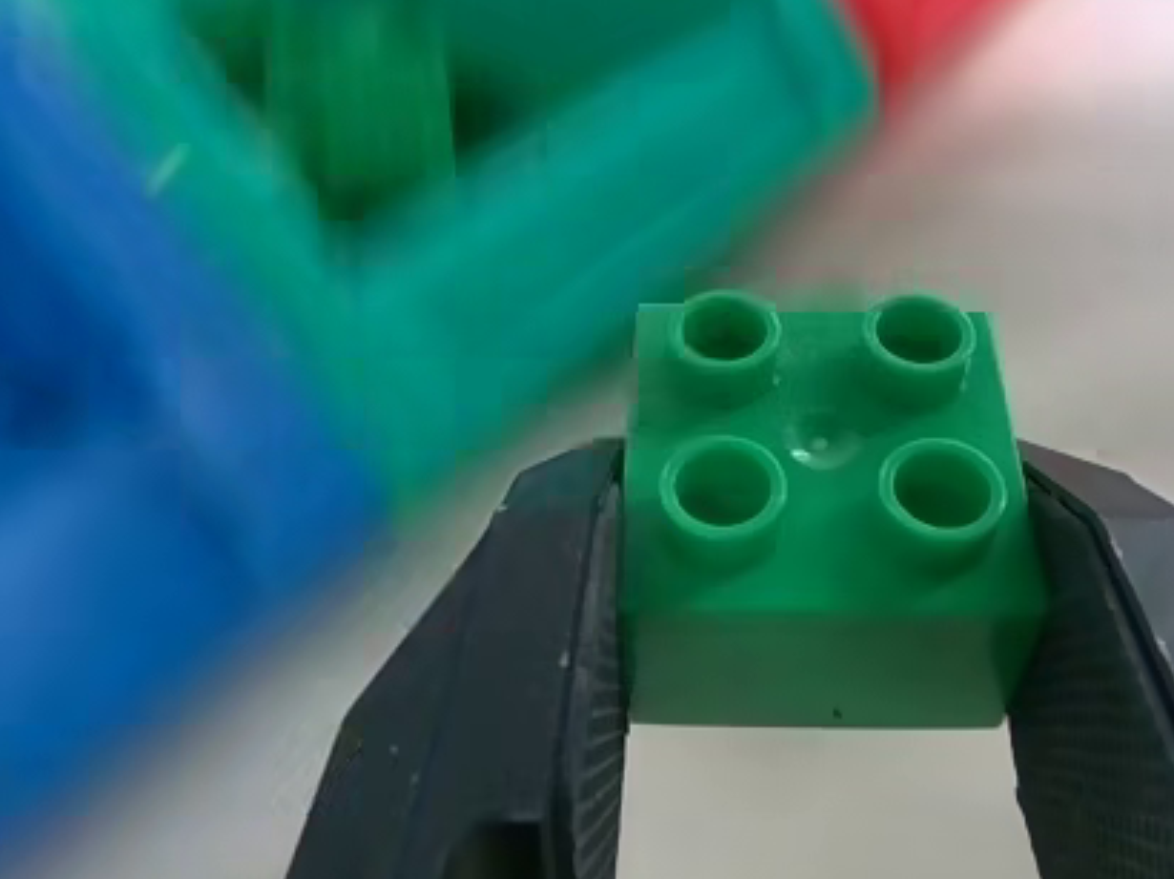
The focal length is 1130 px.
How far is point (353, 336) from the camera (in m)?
0.134
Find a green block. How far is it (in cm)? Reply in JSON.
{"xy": [817, 516], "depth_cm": 8.9}
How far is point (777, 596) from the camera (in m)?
0.085
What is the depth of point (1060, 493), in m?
0.086
